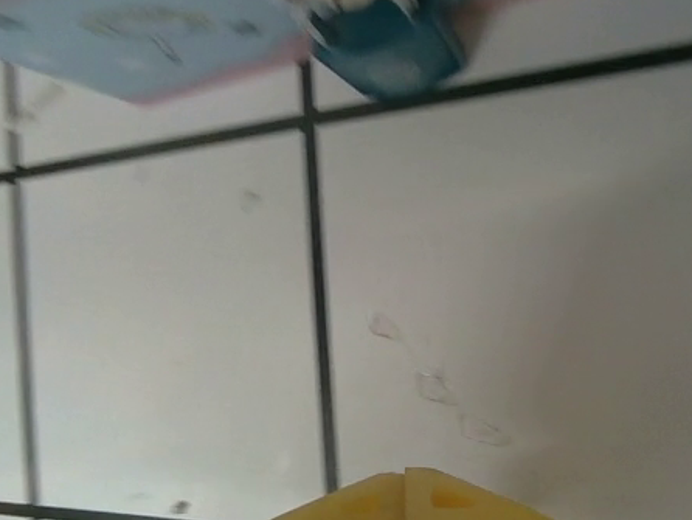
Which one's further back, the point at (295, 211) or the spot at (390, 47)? The point at (295, 211).
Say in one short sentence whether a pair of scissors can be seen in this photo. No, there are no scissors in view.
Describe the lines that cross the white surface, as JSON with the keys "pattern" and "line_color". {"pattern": "grid", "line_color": "dark gray"}
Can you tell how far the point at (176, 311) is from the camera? Maybe 0.163 metres.
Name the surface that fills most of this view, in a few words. White tiles with dark grout
